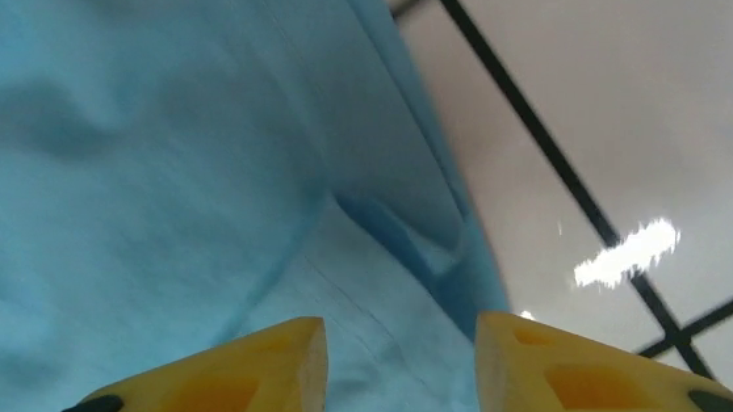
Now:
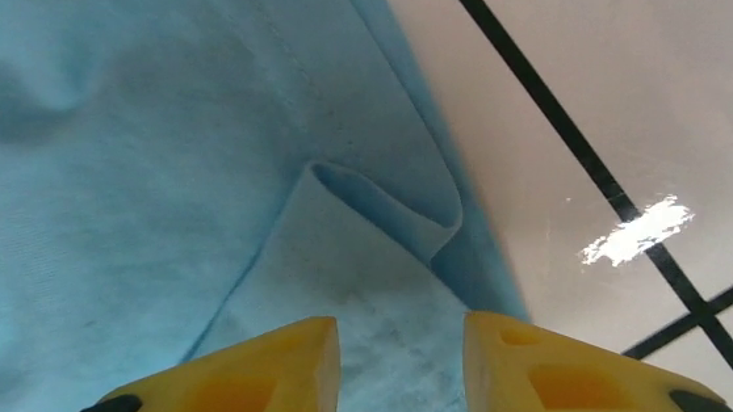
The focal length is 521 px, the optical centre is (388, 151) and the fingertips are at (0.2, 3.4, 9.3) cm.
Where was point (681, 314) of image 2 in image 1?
[657, 336]
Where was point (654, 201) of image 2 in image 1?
[640, 232]
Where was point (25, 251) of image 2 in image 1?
[67, 254]
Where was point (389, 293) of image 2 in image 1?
[393, 310]
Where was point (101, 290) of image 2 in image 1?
[135, 295]
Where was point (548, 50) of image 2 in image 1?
[548, 90]
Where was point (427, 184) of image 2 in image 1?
[433, 209]
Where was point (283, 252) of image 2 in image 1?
[301, 267]
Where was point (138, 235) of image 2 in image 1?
[171, 246]
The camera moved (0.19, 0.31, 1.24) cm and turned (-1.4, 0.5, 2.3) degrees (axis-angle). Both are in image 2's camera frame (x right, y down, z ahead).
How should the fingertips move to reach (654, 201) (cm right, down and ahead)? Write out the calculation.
Match in image 1: (640, 232)
Lens distortion: small
Without the rotation = (640, 232) rotated by (1.4, -0.5, -2.3) degrees = (636, 209)
Disparity in x = 636 − 654 = -18 px
Pixels from centre = 636 − 388 = 248 px
Depth = (focal length × move right − pixels from centre × move ahead) ÷ disparity = (521 × 0.19 − 248 × 1.24) ÷ (-18) = (98.99 − 307.52) ÷ (-18) = -208.53 ÷ (-18) = 11.6 cm
Right of the camera = (x − centre x) × depth ÷ focal length = (654 − 388) × 11.6 ÷ 521 = 5.9 cm
Down from the camera = (y − centre y) × depth ÷ focal length = (201 − 151) × 11.6 ÷ 521 = 1.1 cm
Offset = (right, down, depth) − fingertips = (5.9, 1.1, 11.6) − (0.2, 3.4, 9.3) = (5.7, -2.3, 2.3) cm
Between the fingers? no
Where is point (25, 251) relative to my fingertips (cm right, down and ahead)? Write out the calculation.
Match in image 1: (67, 254)
Lens distortion: small
Without the rotation = (67, 254) rotated by (1.4, -0.5, -2.3) degrees = (66, 254)
Disparity in x = 66 − 25 = 41 px
Pixels from centre = 66 − 388 = -322 px
Depth = (focal length × move right − pixels from centre × move ahead) ÷ disparity = (521 × 0.19 − (-322) × 1.24) ÷ 41 = (98.99 − (-399.28)) ÷ 41 = 498.27 ÷ 41 = 12.2 cm
Right of the camera = (x − centre x) × depth ÷ focal length = (25 − 388) × 12.2 ÷ 521 = -8.5 cm
Down from the camera = (y − centre y) × depth ÷ focal length = (251 − 151) × 12.2 ÷ 521 = 2.3 cm
Offset = (right, down, depth) − fingertips = (-8.5, 2.3, 12.2) − (0.2, 3.4, 9.3) = (-8.7, -1.1, 2.9) cm
Between the fingers? no
